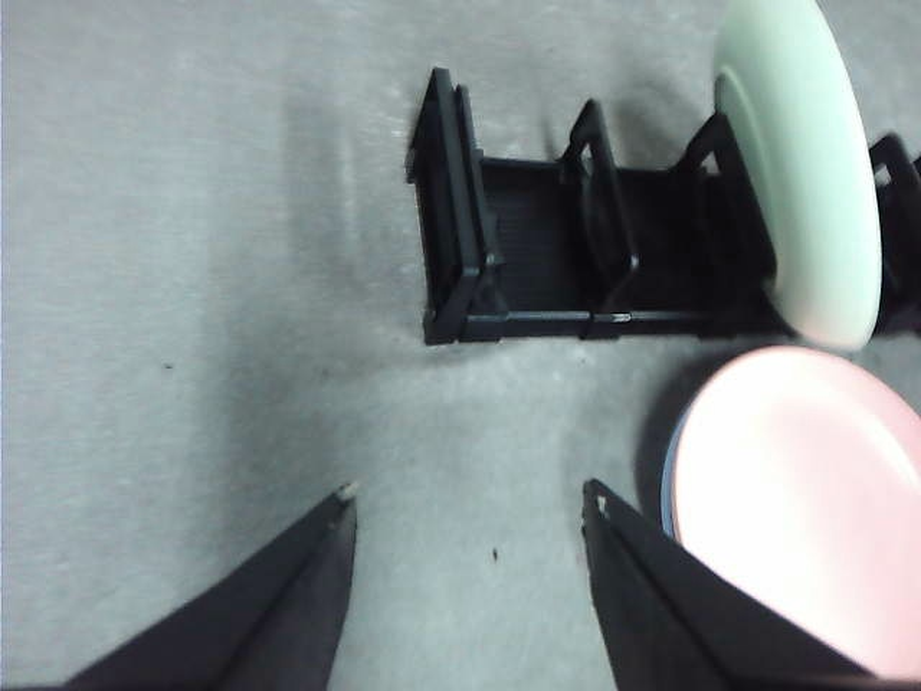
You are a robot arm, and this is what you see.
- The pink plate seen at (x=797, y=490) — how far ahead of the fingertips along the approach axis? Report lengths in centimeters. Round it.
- 22 centimeters from the fingertips.
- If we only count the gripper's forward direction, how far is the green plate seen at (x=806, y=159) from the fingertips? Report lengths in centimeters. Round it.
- 18 centimeters.
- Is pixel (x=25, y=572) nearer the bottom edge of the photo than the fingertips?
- Yes.
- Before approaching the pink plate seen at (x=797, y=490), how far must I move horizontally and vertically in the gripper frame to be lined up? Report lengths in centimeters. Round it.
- It's 19 centimeters right and 14 centimeters down in the gripper's frame.
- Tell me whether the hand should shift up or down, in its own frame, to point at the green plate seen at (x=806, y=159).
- It's up.
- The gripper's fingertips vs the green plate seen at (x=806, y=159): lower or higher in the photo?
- The gripper's fingertips are lower in the photo.
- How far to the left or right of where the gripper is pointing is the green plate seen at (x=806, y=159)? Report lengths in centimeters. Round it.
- 14 centimeters right, roughly.
